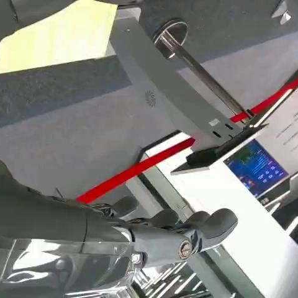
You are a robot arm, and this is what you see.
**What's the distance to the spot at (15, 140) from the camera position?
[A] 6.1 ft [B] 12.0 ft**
A

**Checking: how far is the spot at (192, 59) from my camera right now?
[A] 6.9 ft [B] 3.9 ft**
A

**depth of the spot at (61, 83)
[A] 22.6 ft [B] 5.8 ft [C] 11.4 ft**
B

